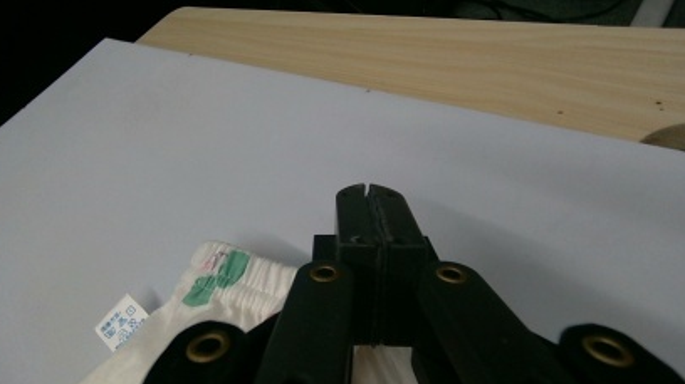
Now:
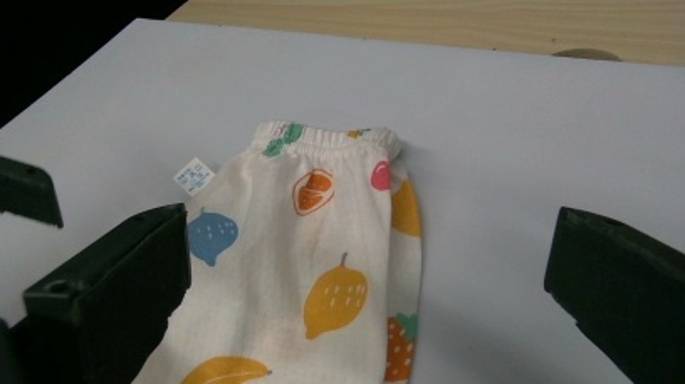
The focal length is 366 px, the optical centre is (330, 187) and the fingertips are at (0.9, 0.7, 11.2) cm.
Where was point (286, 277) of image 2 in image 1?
out of view
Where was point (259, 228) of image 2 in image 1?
out of view
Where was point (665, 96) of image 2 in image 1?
out of view
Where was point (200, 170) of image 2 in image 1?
[133, 314]
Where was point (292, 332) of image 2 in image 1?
out of view
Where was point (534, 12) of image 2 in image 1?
[617, 53]
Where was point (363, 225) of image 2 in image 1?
out of view
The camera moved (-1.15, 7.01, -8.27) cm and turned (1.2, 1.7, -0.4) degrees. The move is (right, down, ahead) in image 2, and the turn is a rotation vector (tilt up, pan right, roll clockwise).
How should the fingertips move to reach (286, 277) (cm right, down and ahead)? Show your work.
Match in image 1: out of view, so can't triangulate
Depth ≈ 17.3 cm
Right of the camera = (x - centre x) · depth / focal length = (286 - 330) · 17.3 / 366 = -2.1 cm
Down from the camera = (y - centre y) · depth / focal length = (277 - 187) · 17.3 / 366 = 4.3 cm
From the fingertips = (right, down, depth) - fingertips = (-2.1, 4.3, 17.3) - (0.9, 0.7, 11.2) = (-3.0, 3.6, 6.1) cm
Would the fingertips close on that exact spot? no
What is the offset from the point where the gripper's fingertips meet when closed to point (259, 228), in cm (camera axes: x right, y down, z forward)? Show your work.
Match in image 1: out of view, so can't triangulate
Depth ≈ 17.2 cm
Right of the camera = (x - centre x) · depth / focal length = (259 - 330) · 17.2 / 366 = -3.3 cm
Down from the camera = (y - centre y) · depth / focal length = (228 - 187) · 17.2 / 366 = 1.9 cm
From the fingertips = (right, down, depth) - fingertips = (-3.3, 1.9, 17.2) - (0.9, 0.7, 11.2) = (-4.2, 1.2, 6.0) cm
Would the fingertips close on that exact spot? no
